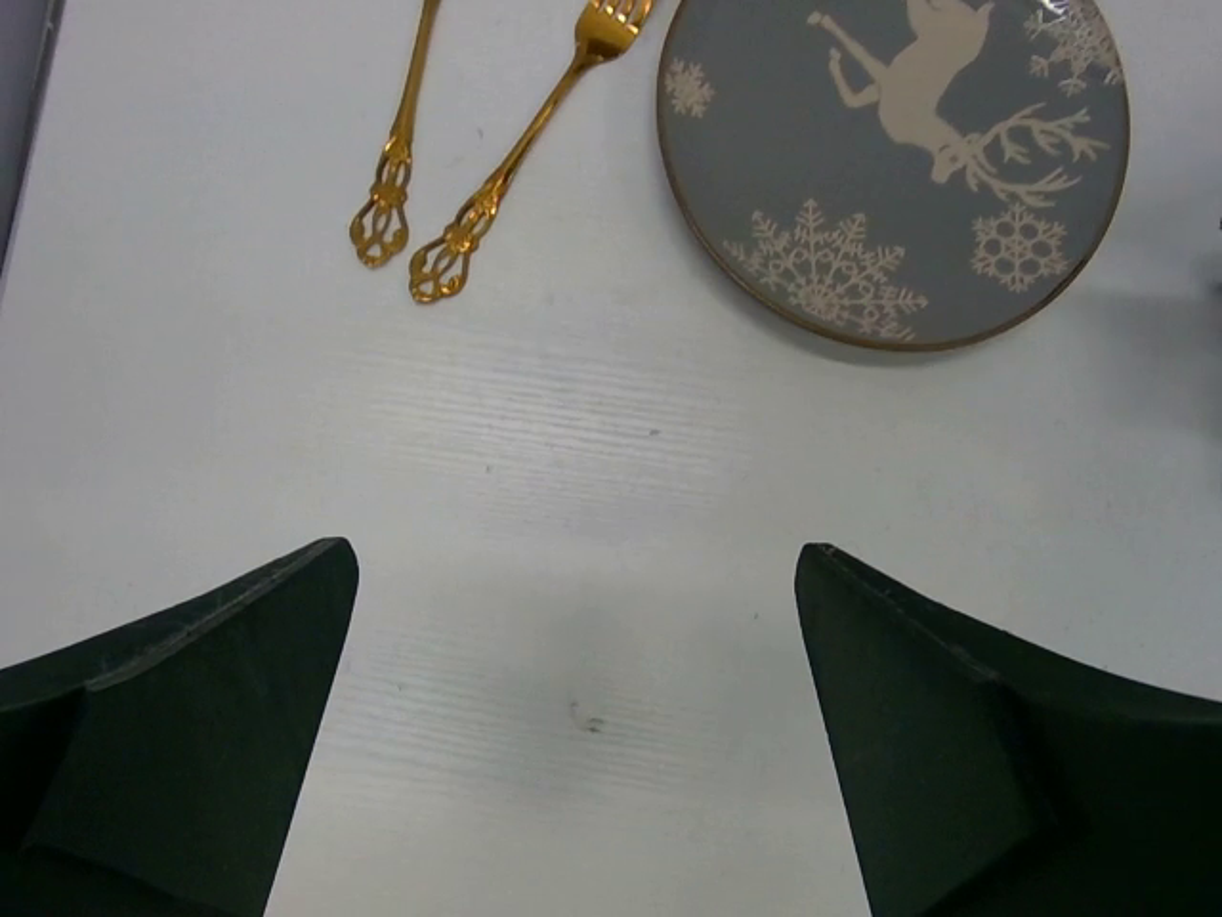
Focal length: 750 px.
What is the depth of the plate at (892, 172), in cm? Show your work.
Physical size ≈ 20.5 cm
Edge pixels: (669, 175), (1123, 175)
Apparent size = 1123 - 669 = 454 px
Depth = focal length * physical size / apparent size = 750 * 20.5 / 454 = 33.9 cm
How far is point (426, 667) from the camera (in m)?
0.319
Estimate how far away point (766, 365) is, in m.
0.334
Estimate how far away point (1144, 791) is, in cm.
5.4
